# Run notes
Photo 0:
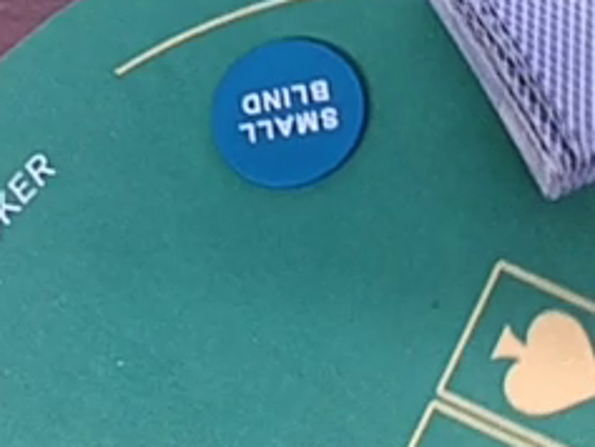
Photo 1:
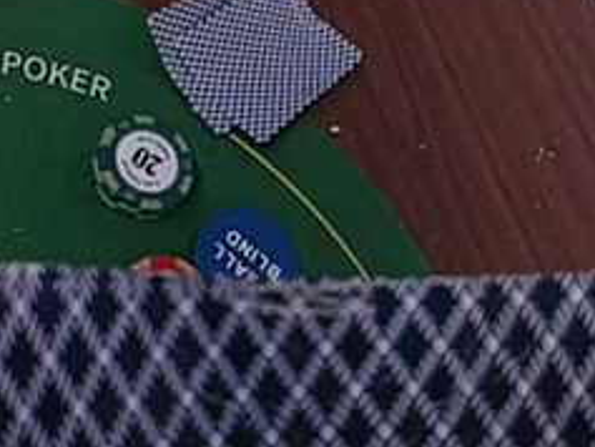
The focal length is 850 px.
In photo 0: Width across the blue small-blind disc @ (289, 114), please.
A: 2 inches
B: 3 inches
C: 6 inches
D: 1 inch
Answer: A: 2 inches
